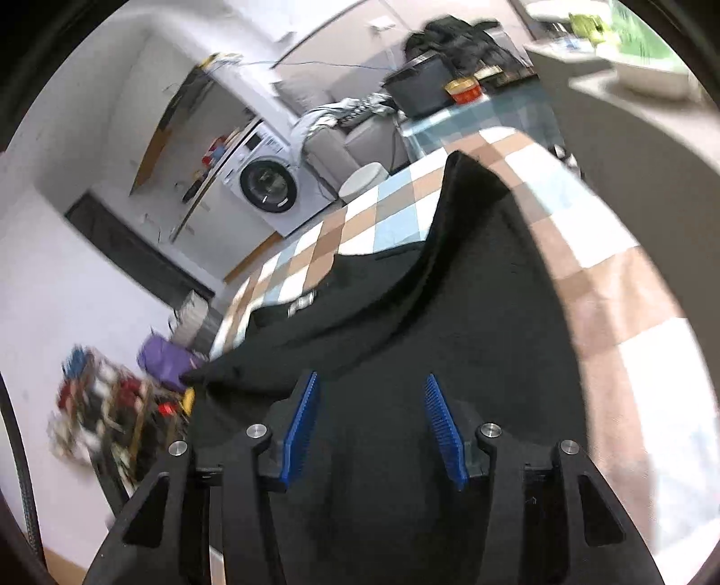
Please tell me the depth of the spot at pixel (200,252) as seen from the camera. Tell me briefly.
Roughly 273 cm.
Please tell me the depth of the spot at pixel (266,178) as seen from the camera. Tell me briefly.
Roughly 200 cm.
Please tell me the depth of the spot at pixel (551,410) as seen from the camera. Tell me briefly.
Roughly 12 cm.
